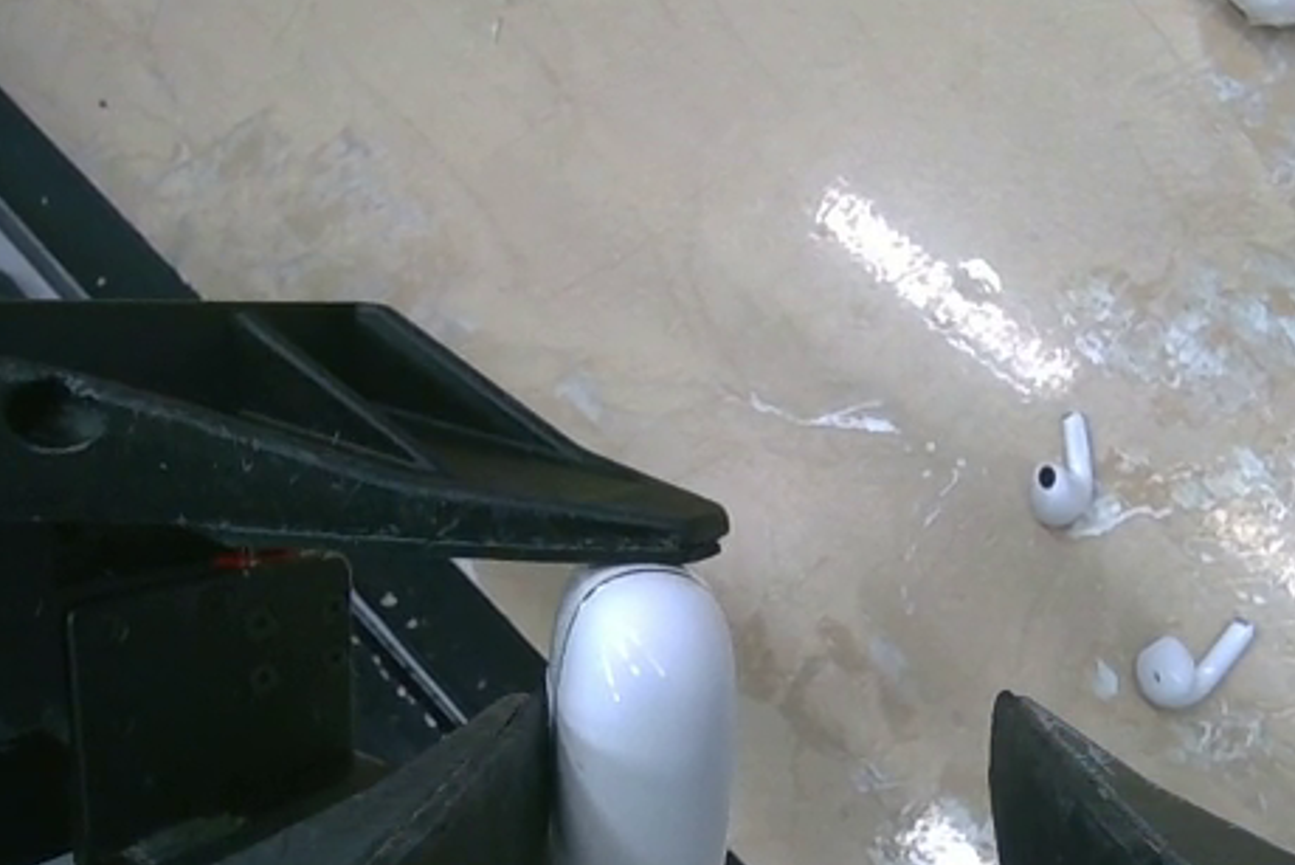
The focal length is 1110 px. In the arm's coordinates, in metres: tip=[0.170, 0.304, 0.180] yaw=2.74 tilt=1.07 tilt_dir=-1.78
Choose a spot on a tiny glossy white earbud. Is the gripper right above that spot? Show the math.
Tiny glossy white earbud: pixel (1175, 680)
Spot straight below the gripper: (772, 719)
Error right in the image ≈ 0.053 m
Error up in the image ≈ 0.015 m
Image right, in the arm's axes = (cos(yaw), sin(yaw)) = (cos(2.74), sin(2.74)) = (-0.920, 0.391)
Image up, in the arm's axes = (-sin(yaw), cos(yaw)) = (-0.391, -0.920)
Move = error right · image right + error up · image up = 0.053 · (-0.920, 0.391) + 0.015 · (-0.391, -0.920) = (-0.055, 0.007) m
New position = tip + move = (0.170, 0.304) + (-0.055, 0.007) = (0.115, 0.311) m
Length of the move = √((-0.055)² + 0.007²) = 0.055 m
Lined up (within 0.02 m)? 0.055 ≥ 0.02, so no
